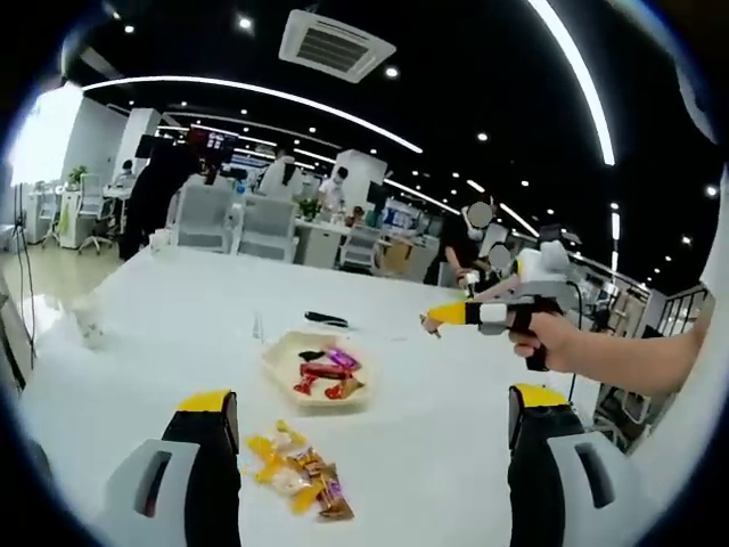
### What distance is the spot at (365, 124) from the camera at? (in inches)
132.5

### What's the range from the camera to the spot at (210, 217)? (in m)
1.500

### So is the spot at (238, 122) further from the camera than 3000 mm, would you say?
yes

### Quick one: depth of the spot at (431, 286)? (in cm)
145.4

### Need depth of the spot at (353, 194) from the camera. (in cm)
499.9

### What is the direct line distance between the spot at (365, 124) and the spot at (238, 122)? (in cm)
309.2

